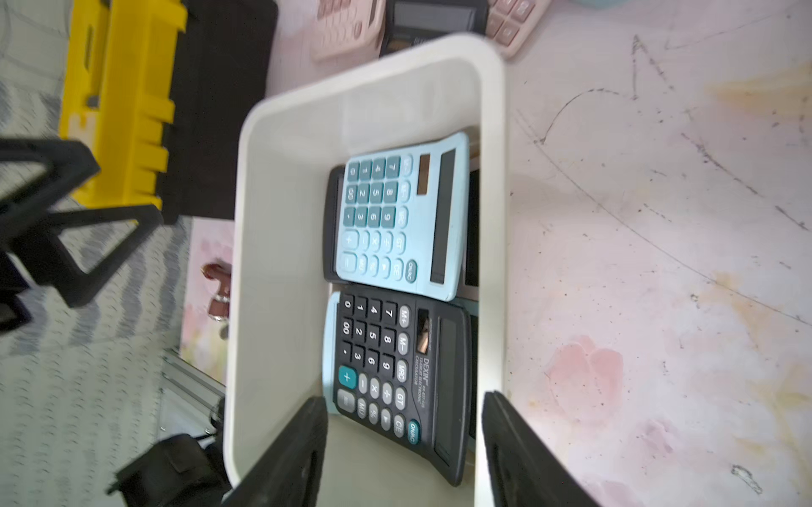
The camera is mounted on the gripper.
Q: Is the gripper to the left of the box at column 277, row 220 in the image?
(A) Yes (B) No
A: (B)
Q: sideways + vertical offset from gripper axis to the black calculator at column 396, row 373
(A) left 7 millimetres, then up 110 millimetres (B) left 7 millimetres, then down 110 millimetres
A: (B)
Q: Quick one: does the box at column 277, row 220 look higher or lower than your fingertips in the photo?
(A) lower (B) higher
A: (B)
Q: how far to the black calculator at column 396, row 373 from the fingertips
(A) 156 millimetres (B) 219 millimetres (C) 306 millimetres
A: (A)
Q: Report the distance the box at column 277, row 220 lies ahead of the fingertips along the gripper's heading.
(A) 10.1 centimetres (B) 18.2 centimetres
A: (B)
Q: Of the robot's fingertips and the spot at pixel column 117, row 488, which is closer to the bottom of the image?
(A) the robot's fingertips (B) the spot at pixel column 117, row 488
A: (B)
